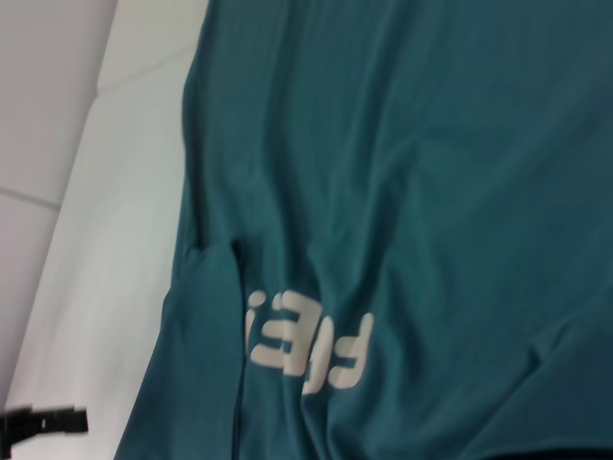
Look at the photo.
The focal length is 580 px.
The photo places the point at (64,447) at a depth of 63.7 centimeters.
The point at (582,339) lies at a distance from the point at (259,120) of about 32.5 centimeters.
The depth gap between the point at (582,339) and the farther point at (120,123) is 53.6 centimeters.
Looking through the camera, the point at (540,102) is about 30.8 centimeters away.
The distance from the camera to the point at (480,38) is 35.2 centimeters.
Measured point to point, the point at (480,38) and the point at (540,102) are 6.7 centimeters apart.
